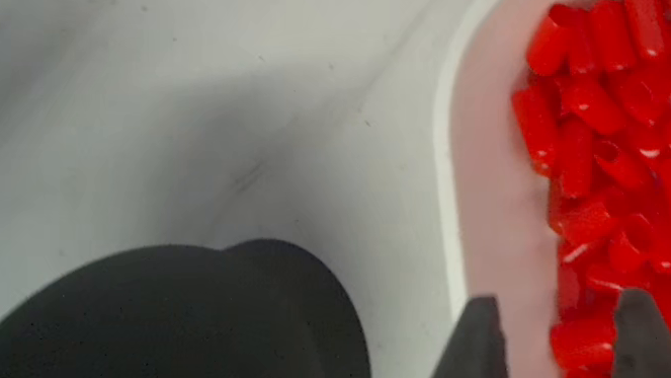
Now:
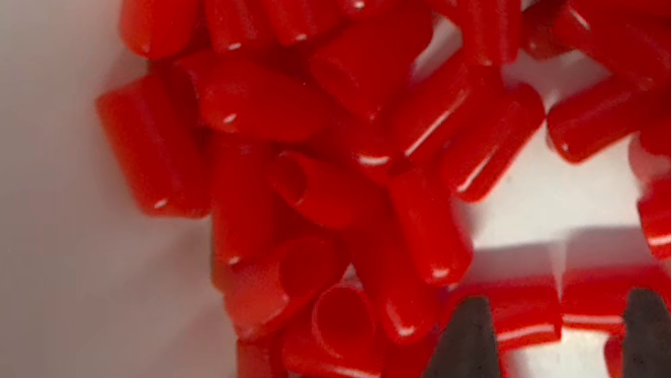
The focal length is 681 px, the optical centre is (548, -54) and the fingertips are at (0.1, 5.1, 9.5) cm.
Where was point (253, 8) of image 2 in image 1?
[593, 50]
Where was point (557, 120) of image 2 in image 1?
out of view
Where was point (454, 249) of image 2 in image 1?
out of view
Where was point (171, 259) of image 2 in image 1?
[528, 201]
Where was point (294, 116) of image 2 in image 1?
[608, 118]
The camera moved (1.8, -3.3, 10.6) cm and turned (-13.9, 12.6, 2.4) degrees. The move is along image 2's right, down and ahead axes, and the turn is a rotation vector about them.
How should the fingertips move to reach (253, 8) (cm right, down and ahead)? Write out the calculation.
Match in image 1: (593, 50)
Lens distortion: small
Without the rotation = (593, 50) rotated by (13.9, -12.6, -2.4) degrees = (443, -115)
Disparity in x = 443 − 253 = 190 px
Pixels from centre = 443 − 548 = -105 px
Depth = (focal length × move right − pixels from centre × move ahead) ÷ disparity = (681 × 1.8 − (-105) × 10.6) ÷ 190 = (1225.8 − (-1113)) ÷ 190 = 2338.8 ÷ 190 = 12.3 cm
Right of the camera = (x − centre x) × depth ÷ focal length = (253 − 548) × 12.3 ÷ 681 = -5.3 cm
Down from the camera = (y − centre y) × depth ÷ focal length = (8 − (-54)) × 12.3 ÷ 681 = 1.1 cm
From the fingertips = (right, down, depth) − fingertips = (-5.3, 1.1, 12.3) − (0.1, 5.1, 9.5) = (-5.4, -4.0, 2.8) cm
Between the fingers? no
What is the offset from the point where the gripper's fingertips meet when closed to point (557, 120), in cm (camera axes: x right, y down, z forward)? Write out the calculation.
Match in image 1: out of view, so can't triangulate
Depth ≈ 13.1 cm
Right of the camera ≈ 0.2 cm
Down from the camera ≈ 3.1 cm
From the fingertips = (right, down, depth) − fingertips = (0.2, 3.1, 13.1) − (0.1, 5.1, 9.5) = (0.1, -2.0, 3.6) cm
Between the fingers? no
